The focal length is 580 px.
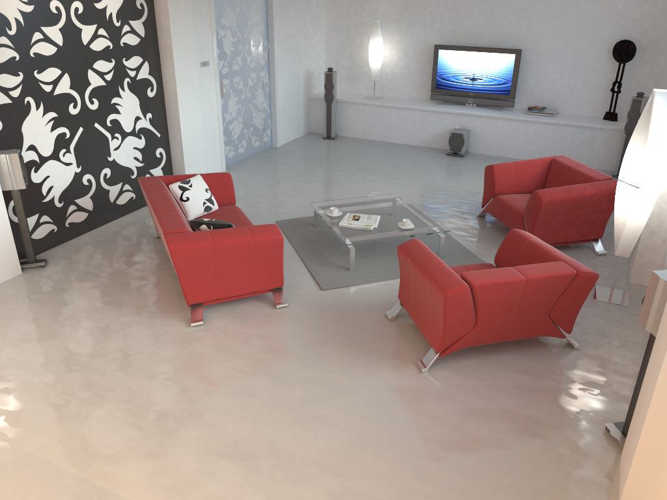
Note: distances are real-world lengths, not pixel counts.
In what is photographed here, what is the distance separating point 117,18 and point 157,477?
190 inches

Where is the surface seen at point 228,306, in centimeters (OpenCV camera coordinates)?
(-88, 48, 487)

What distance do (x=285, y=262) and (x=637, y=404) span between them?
11.0 ft

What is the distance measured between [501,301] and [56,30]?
4.71 m

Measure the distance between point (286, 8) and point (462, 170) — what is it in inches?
145

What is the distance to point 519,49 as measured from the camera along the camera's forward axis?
874 centimetres

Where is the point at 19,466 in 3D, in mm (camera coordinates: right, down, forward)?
(-1775, 1226, 3269)

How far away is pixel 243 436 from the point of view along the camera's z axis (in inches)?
138

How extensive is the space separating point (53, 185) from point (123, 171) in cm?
93

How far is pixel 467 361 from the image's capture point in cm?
421

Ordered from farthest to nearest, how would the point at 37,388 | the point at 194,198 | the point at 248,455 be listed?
the point at 194,198 → the point at 37,388 → the point at 248,455

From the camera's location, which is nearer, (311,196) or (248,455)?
(248,455)

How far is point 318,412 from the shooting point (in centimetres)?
370

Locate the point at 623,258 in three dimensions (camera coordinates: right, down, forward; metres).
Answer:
(2.92, 0.08, 5.81)

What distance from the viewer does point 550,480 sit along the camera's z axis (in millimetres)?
3213

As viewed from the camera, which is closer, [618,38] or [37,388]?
[37,388]

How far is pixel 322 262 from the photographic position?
5635mm

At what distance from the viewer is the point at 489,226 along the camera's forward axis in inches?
257

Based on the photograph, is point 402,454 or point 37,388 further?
point 37,388

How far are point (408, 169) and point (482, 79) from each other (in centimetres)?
210

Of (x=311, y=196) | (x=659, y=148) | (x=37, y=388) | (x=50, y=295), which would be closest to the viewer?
(x=37, y=388)

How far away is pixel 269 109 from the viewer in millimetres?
9213

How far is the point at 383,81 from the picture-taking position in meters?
10.1
